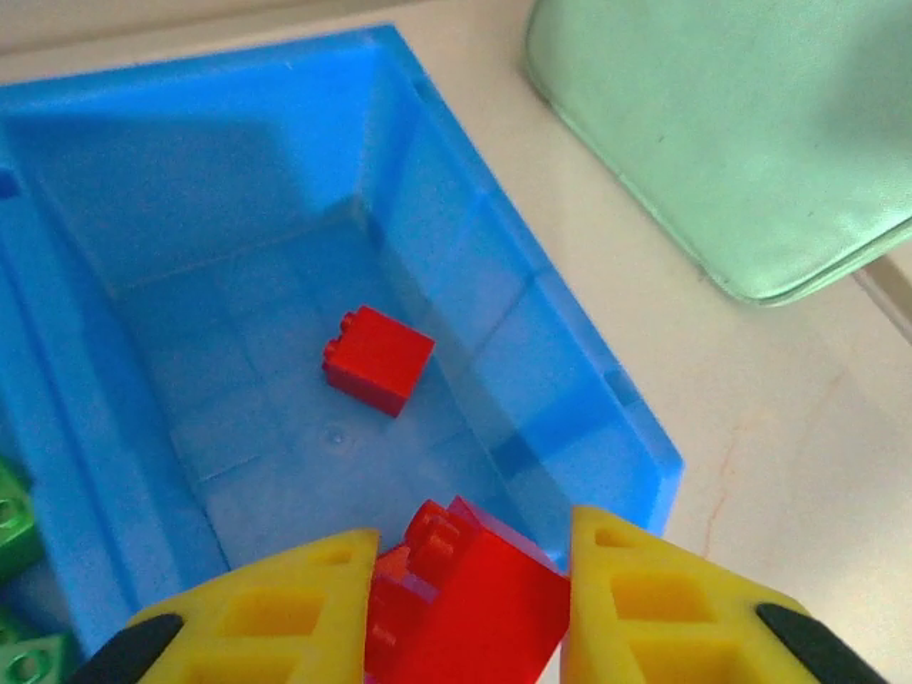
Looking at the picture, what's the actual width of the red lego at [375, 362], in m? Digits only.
0.041
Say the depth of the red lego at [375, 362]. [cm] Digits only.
25.1
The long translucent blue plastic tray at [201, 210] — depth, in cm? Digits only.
23.4
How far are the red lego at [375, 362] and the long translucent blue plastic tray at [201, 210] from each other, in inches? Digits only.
3.8
